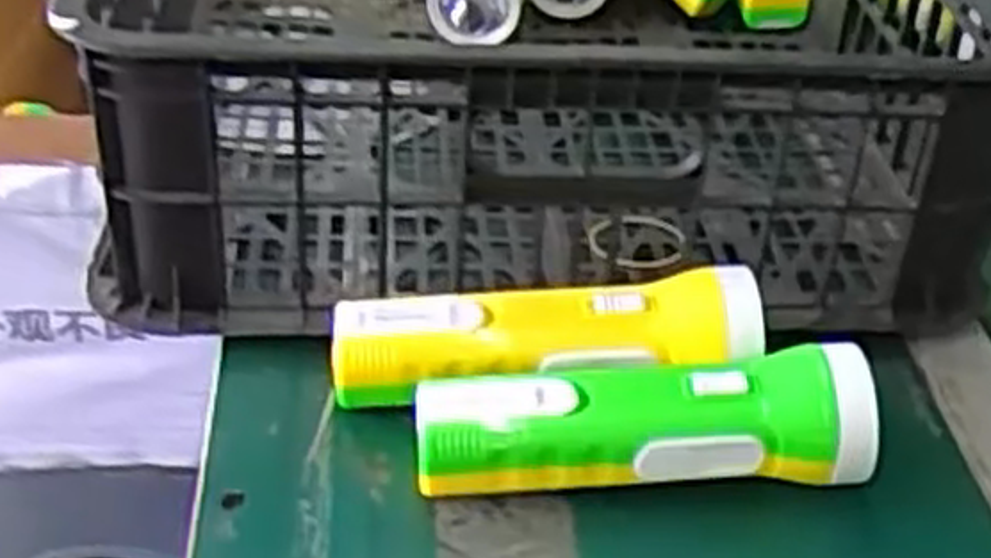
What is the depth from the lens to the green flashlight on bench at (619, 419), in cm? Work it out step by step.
Edge pixels: (415, 428), (878, 413)
True size across the view ≈ 17.5 cm
Size in the image = √((878 - 415)² + (428 - 413)²) = 463 px
Focal length ≈ 1350 px
Distance = focal length · true size / size in the image = 1350 · 17.5 / 463 = 51.0 cm
